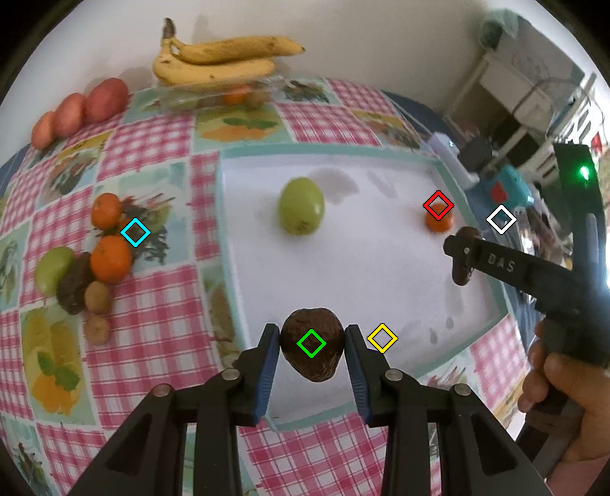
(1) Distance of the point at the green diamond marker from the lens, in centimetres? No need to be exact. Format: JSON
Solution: {"value_cm": 11}
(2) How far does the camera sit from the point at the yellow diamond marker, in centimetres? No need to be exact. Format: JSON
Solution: {"value_cm": 19}
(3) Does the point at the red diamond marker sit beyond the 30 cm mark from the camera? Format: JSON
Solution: {"value": false}
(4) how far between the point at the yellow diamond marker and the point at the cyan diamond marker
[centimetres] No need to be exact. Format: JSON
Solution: {"value_cm": 24}
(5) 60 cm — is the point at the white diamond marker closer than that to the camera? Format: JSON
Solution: {"value": true}
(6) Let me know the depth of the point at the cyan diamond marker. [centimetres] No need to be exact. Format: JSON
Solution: {"value_cm": 17}
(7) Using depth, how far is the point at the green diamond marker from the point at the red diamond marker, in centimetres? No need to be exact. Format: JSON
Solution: {"value_cm": 22}
